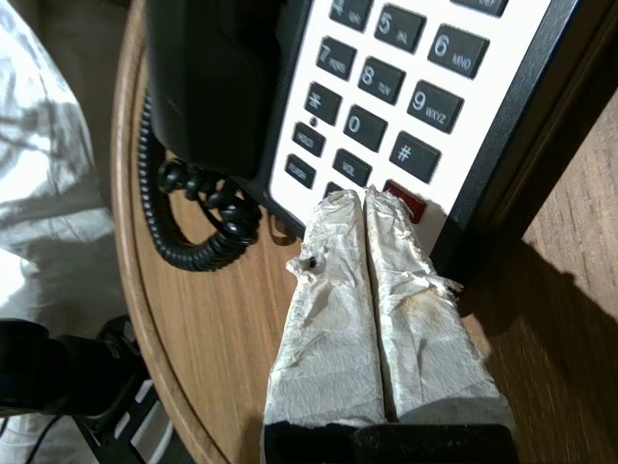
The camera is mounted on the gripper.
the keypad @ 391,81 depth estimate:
133 millimeters
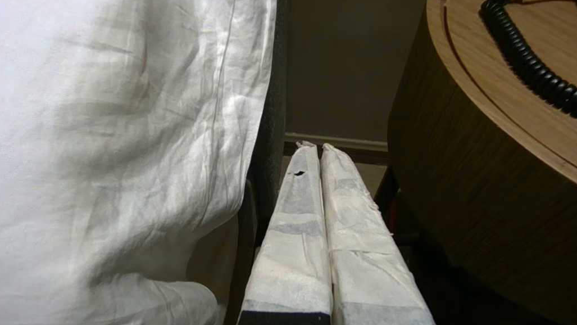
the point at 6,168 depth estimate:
156 millimeters
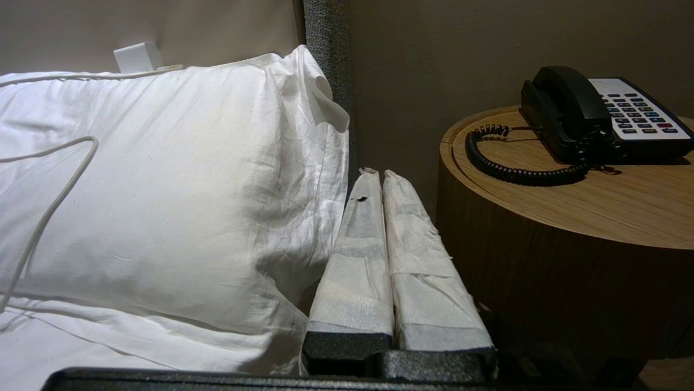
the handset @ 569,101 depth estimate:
471 millimeters
